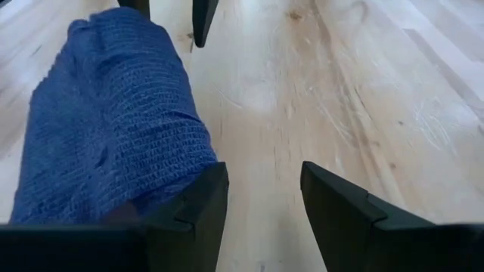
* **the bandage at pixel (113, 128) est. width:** 7.9cm.
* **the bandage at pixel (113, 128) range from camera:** 9.8cm.
